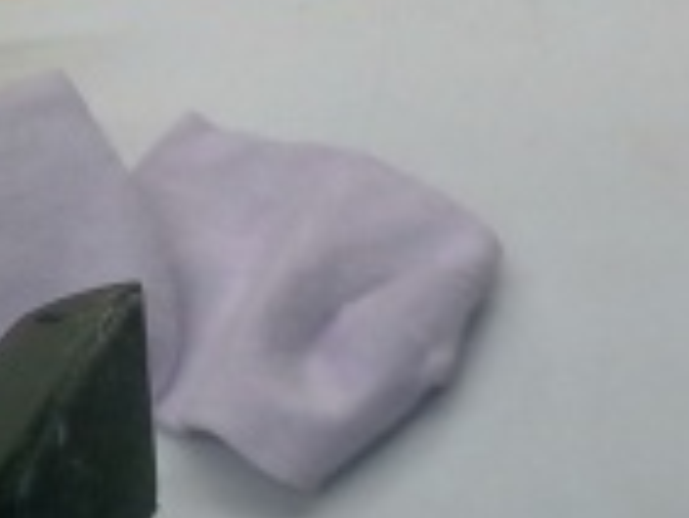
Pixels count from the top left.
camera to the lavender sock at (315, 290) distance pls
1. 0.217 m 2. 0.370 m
1
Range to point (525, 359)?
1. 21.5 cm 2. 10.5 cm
1
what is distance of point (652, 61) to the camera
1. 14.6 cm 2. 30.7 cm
2
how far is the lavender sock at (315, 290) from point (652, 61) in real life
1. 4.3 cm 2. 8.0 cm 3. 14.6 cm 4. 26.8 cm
3
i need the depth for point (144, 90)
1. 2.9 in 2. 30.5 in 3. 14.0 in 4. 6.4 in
3
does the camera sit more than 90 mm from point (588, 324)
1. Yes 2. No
1
